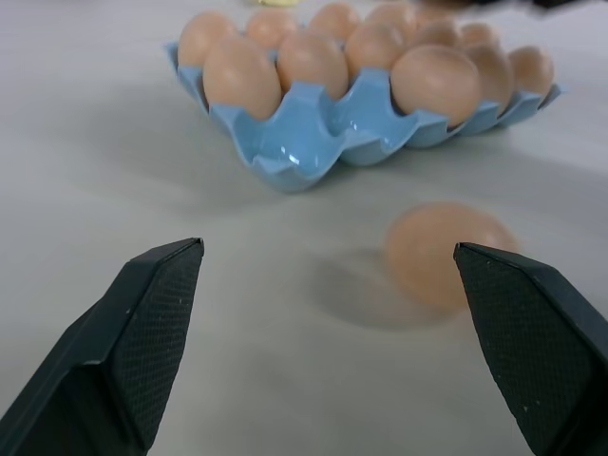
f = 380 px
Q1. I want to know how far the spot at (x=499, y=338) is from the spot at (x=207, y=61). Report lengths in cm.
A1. Roughly 17.7 centimeters.

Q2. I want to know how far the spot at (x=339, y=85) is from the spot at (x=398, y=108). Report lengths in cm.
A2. Roughly 3.5 centimeters.

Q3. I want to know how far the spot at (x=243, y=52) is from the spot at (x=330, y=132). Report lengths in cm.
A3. Roughly 5.8 centimeters.

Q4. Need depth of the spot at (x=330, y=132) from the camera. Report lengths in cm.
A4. Looks like 19.9 centimeters.

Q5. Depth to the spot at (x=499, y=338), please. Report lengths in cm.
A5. About 8.1 centimeters from the camera.

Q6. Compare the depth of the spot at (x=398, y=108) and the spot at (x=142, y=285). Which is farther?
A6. The spot at (x=398, y=108) is further.

